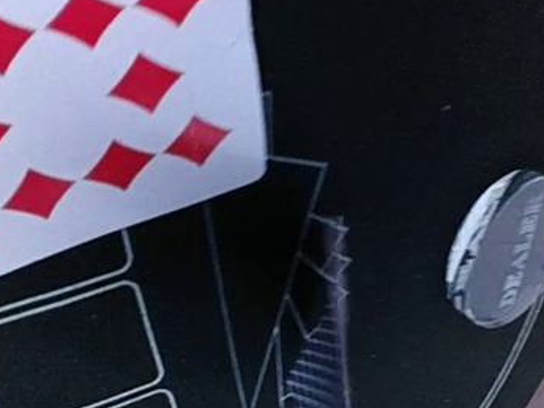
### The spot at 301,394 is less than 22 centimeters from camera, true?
Yes

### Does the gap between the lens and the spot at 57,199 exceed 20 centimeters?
No

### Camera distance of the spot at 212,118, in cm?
Depth: 11.2 centimeters.

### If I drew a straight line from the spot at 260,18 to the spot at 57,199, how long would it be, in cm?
Looks like 5.7 centimeters.

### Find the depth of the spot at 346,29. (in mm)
Roughly 123 millimeters.

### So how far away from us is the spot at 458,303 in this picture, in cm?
It's 18.1 centimeters away.

